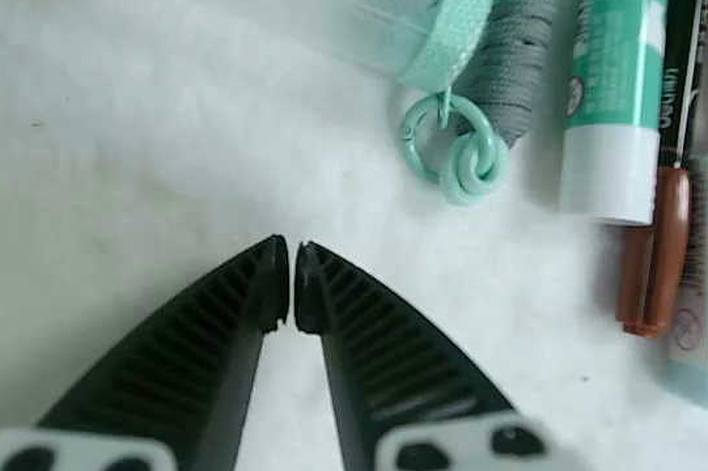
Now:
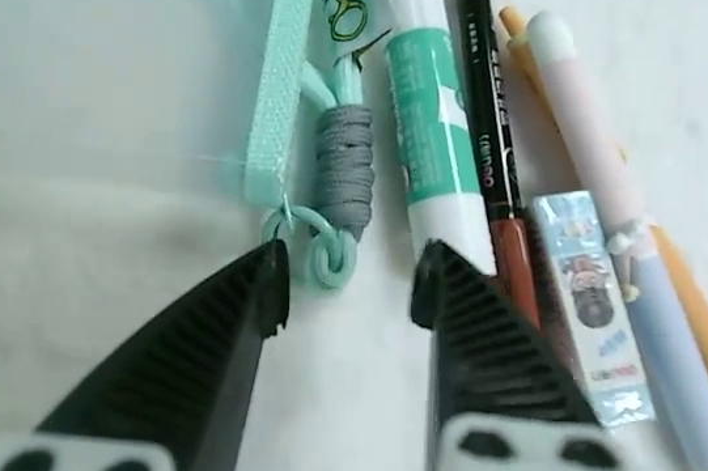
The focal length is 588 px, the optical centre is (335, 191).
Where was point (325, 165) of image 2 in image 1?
[494, 59]
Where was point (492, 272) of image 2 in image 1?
[647, 220]
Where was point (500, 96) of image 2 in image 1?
[703, 28]
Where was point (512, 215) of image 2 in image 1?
[678, 164]
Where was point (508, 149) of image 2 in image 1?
[695, 92]
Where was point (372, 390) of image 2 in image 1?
[476, 309]
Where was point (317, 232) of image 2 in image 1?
[469, 130]
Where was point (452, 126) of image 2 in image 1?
[648, 48]
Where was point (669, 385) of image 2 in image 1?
out of view
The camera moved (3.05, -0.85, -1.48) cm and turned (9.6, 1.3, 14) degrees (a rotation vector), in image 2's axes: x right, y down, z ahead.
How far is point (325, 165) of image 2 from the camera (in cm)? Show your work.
Match in image 1: (494, 59)
Lens distortion: small
Without the rotation = (494, 59) rotated by (-9.6, -1.3, -14) degrees = (452, 128)
Disparity in x = 452 - 325 = 127 px
Pixels from centre = 452 - 335 = 117 px
Depth = (focal length * move right - pixels from centre * move ahead) / disparity = (588 * 3.05 - 117 * (-1.48)) / 127 = (1793.4 - (-173.16)) / 127 = 1966.56 / 127 = 15.5 cm
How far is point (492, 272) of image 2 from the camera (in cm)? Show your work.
Match in image 1: (647, 220)
Lens distortion: small
Without the rotation = (647, 220) rotated by (-9.6, -1.3, -14) degrees = (643, 243)
Disparity in x = 643 - 492 = 151 px
Pixels from centre = 643 - 335 = 308 px
Depth = (focal length * move right - pixels from centre * move ahead) / disparity = (588 * 3.05 - 308 * (-1.48)) / 151 = (1793.4 - (-455.84)) / 151 = 2249.24 / 151 = 14.9 cm
